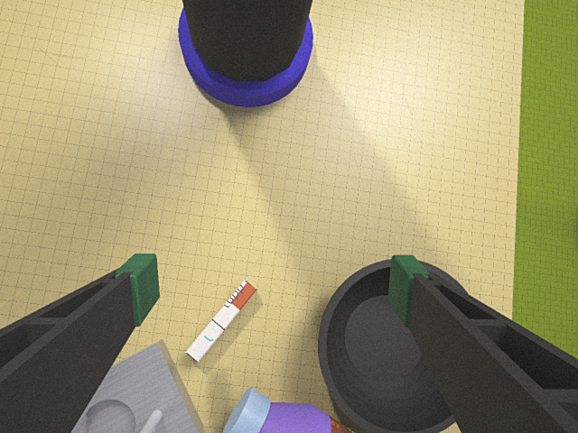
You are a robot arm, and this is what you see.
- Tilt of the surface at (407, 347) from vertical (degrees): 90 degrees
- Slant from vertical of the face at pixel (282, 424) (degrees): 44 degrees
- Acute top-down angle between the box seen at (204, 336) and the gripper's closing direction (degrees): 51 degrees
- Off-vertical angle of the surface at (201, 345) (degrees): 90 degrees
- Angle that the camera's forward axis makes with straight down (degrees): 11 degrees
